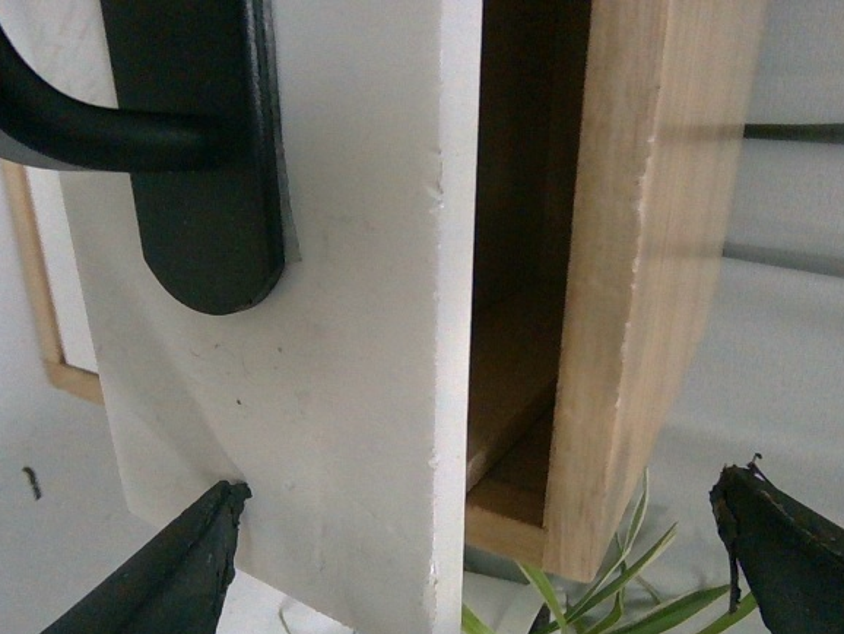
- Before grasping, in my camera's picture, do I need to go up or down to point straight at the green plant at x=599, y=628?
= down
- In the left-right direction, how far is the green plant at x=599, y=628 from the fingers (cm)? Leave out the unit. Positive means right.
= 14.1
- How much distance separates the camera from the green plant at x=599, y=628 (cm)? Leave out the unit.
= 45.6
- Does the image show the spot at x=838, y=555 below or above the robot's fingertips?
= below
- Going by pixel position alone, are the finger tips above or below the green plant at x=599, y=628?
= above
